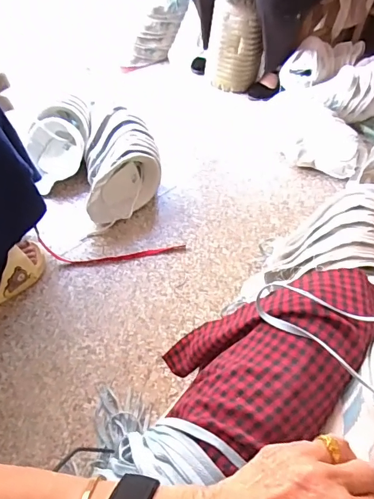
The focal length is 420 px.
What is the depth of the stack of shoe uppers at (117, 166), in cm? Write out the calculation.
Opposite edges: (101, 105), (106, 226)
Physical size ≈ 32.9 cm
Size in the image = √((106 - 101)² + (226 - 105)²) = 121 px
Distance from the camera = focal length · physical size / size in the image = 420 · 32.9 / 121 = 114.2 cm
